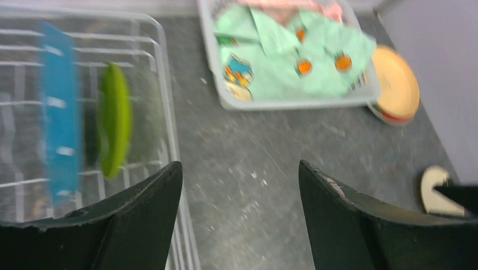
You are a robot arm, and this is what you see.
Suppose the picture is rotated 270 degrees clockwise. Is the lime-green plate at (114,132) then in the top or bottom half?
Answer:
bottom
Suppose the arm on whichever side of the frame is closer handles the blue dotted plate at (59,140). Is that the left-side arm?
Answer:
yes
